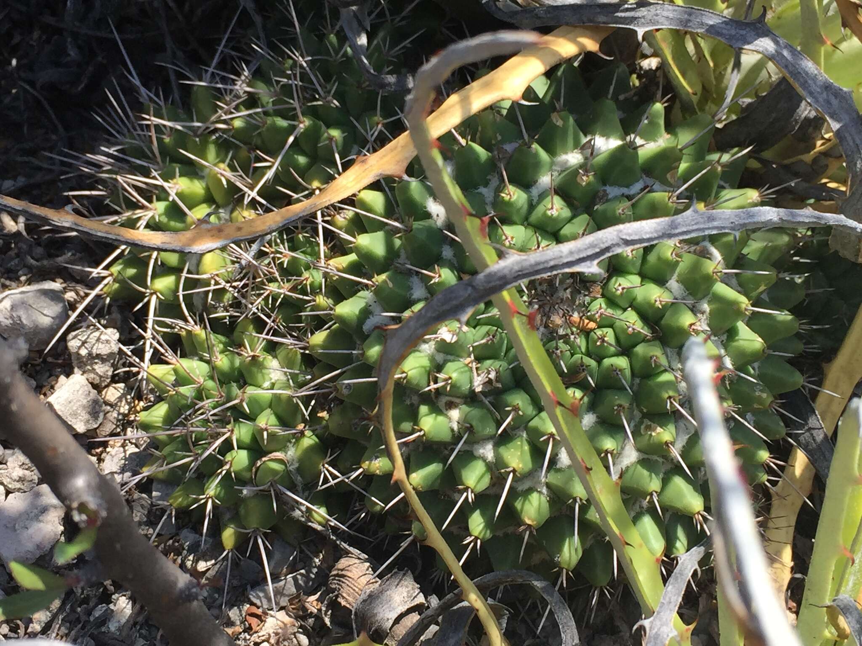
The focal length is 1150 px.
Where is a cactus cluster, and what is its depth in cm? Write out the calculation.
Pixel: (457, 382)
Edges: (105, 289), (798, 341)
Size in pixels = √((798 − 105)² + (341 − 289)²) = 695 px
Physical size ≈ 20.0 cm
Depth = focal length × physical size / size in pixels = 1150 × 20.0 / 695 = 33.1 cm
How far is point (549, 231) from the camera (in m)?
0.32
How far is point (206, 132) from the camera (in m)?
0.37
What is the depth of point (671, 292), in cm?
31.9
